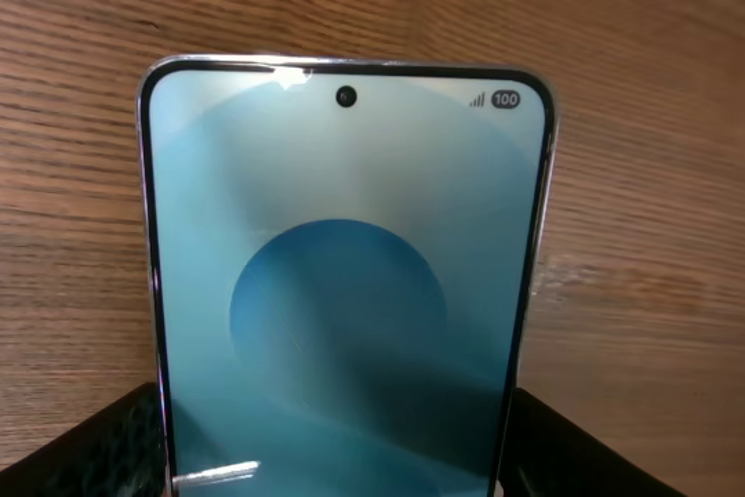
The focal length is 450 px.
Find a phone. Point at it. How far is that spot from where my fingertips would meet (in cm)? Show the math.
Where the fingertips would meet: pixel (331, 408), depth ≈ 9.5 cm
Phone: pixel (345, 174), depth ≈ 7.7 cm
Ahead = object depth − fingertip depth = 7.7 − 9.5 = -1.8 cm
Right of the fingertips ≈ 0.3 cm
Down from the fingertips ≈ -4.7 cm
Straight-line distance = √(ahead² + right² + down²) = √((-1.8)² + 0.3² + (-4.7)²) = 5.0 cm
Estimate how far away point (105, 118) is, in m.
0.105
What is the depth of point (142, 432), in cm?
8.4
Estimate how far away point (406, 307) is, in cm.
8.3
